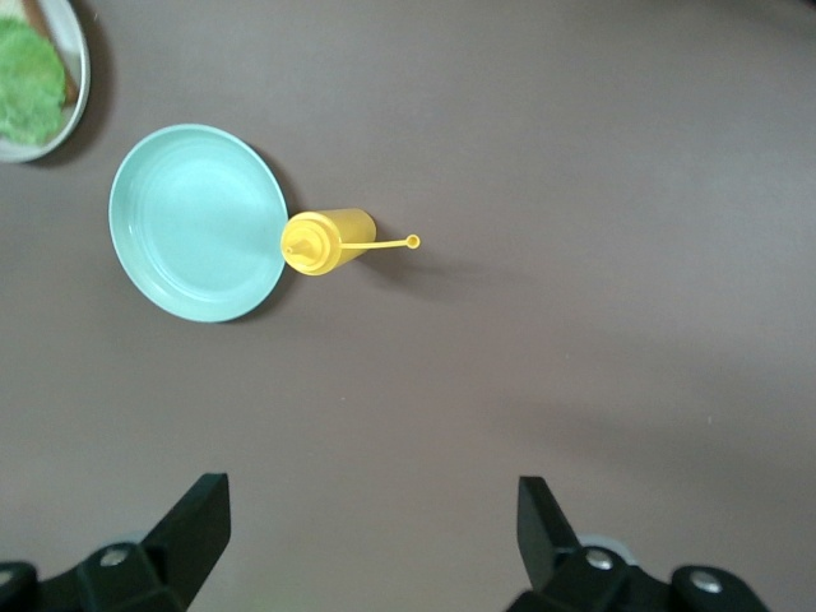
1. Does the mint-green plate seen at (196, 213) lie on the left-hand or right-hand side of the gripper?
left
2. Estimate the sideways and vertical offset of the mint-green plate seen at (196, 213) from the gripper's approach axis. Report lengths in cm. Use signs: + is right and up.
-21.3, 11.8
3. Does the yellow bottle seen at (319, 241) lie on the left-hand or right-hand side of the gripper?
left
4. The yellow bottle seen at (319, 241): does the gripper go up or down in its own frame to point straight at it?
up
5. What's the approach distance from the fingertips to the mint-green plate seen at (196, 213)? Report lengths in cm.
37.6
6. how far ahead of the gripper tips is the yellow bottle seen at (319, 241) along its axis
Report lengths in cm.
20.5
